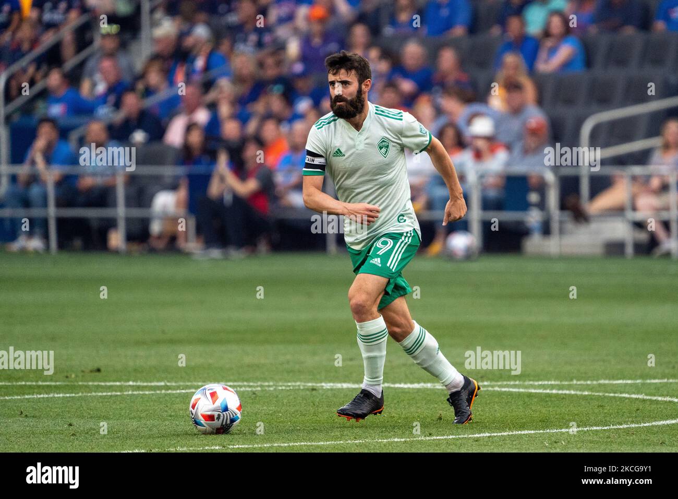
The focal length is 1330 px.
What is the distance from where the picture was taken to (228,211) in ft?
77.0

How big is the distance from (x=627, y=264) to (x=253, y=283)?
630 cm

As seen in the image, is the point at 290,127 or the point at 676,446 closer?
the point at 676,446

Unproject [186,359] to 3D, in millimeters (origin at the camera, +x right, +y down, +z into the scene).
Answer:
(-1317, 948, 11469)

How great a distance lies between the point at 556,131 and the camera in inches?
951

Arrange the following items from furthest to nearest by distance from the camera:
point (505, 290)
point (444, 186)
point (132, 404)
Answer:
1. point (444, 186)
2. point (505, 290)
3. point (132, 404)

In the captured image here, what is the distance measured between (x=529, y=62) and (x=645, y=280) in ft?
24.6

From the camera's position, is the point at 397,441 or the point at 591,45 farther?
the point at 591,45

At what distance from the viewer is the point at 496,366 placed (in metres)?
11.0

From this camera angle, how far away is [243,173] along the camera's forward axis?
23.9 metres

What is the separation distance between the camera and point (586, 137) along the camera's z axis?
2303cm

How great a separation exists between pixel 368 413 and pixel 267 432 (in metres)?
0.84

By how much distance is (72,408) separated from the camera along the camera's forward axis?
878 centimetres

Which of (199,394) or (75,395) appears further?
(75,395)

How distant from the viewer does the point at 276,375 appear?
10.5 metres

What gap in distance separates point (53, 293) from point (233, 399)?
10.1 metres

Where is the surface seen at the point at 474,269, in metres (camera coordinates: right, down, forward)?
(2.13, 0.31, 20.92)

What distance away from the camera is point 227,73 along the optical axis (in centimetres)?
2836

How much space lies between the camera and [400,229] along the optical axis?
8.45m

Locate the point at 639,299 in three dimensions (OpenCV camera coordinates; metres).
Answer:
(3.67, 0.62, 16.25)

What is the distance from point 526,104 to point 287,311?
9.26 metres

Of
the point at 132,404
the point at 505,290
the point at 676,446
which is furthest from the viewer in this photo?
the point at 505,290

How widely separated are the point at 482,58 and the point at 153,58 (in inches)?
302
